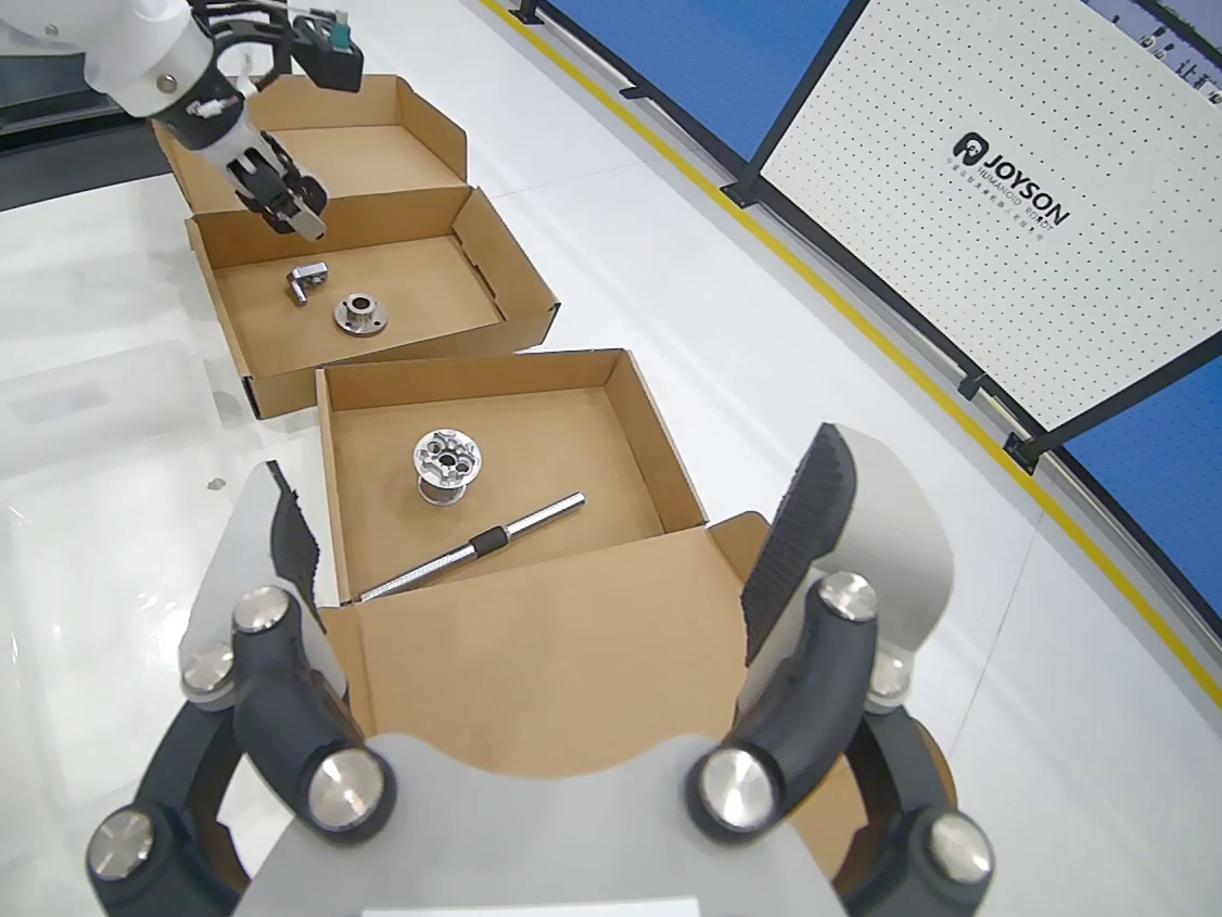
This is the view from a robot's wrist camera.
will need to grip the hub at 442,466, how wide is it
I need it in centimeters. Return JSON.
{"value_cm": 5.4}

What is the depth value of the rod at 478,542 (centimeters)? Return JSON.
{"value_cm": 45.3}

Depth-wise, which is further back, the hub at 442,466 or the bracket at 302,280? Return JSON.
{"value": "bracket"}

